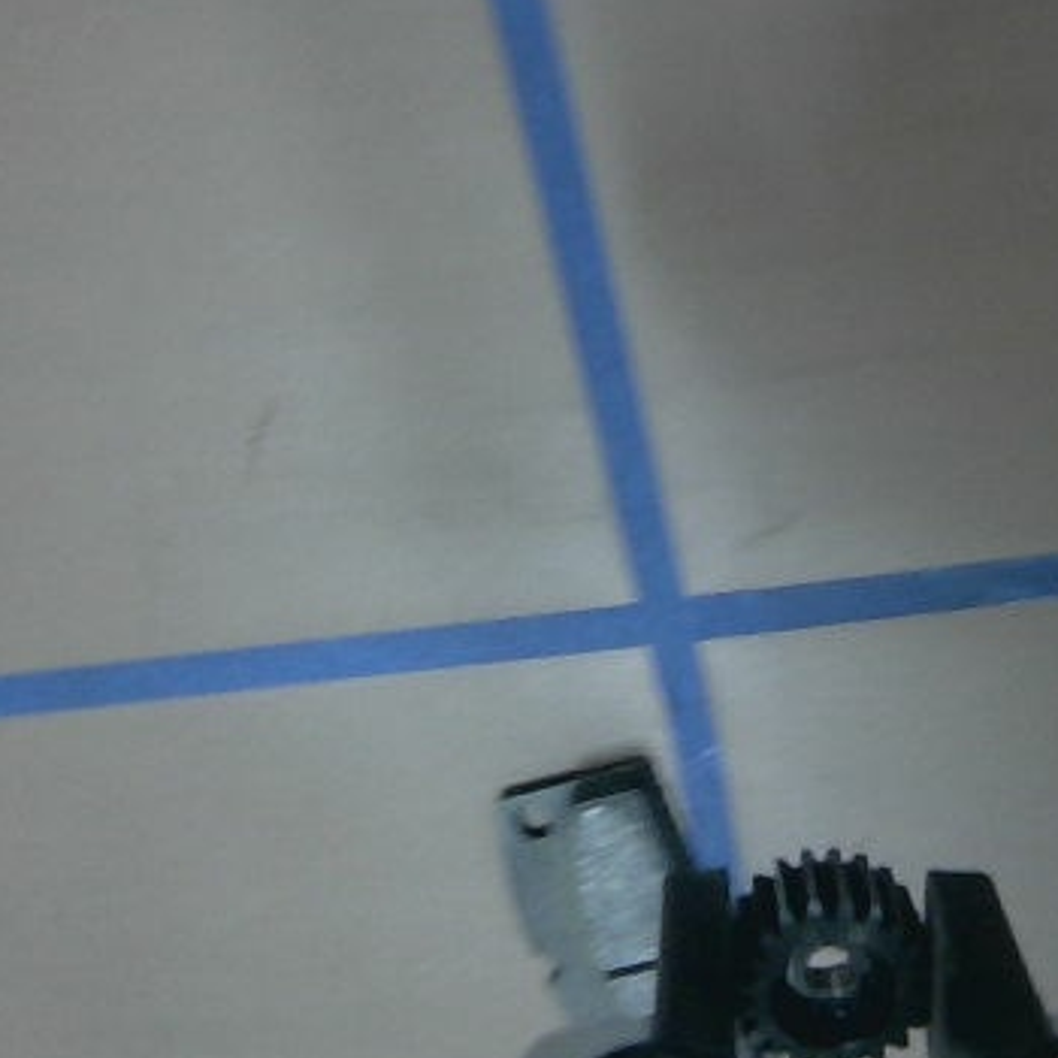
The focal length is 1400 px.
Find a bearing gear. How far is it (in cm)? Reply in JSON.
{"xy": [826, 932], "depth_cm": 14.5}
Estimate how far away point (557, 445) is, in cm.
27.1
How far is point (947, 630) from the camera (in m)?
0.28
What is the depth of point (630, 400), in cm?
26.8
